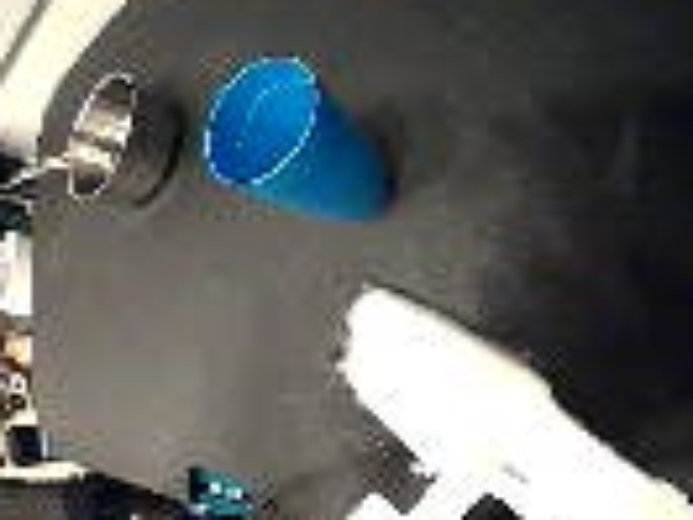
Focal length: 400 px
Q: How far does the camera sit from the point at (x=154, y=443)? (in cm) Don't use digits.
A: Forty-three centimetres
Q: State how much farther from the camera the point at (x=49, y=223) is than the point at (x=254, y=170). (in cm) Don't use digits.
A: Forty-five centimetres
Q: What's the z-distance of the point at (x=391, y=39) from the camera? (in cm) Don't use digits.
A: Thirty-eight centimetres
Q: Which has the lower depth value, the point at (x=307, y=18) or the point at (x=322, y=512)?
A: The point at (x=322, y=512)
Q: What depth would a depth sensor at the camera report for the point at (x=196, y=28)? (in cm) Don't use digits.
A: Fifty-six centimetres
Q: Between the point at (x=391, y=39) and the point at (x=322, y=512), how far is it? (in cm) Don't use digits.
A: Forty-three centimetres
